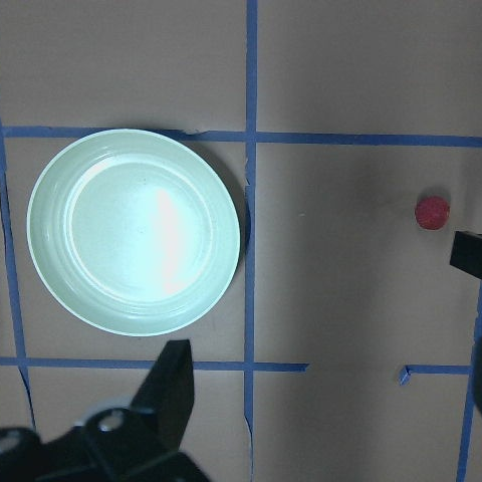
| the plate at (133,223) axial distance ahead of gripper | 0.292 m. |
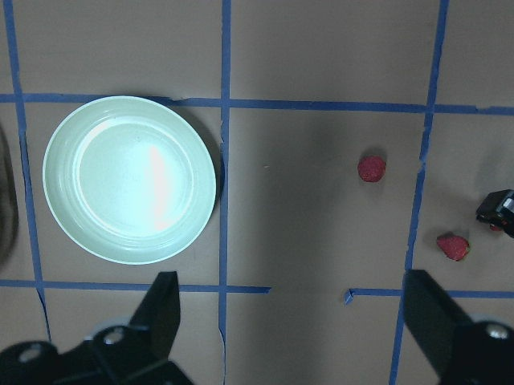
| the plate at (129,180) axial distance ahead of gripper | 0.286 m. |
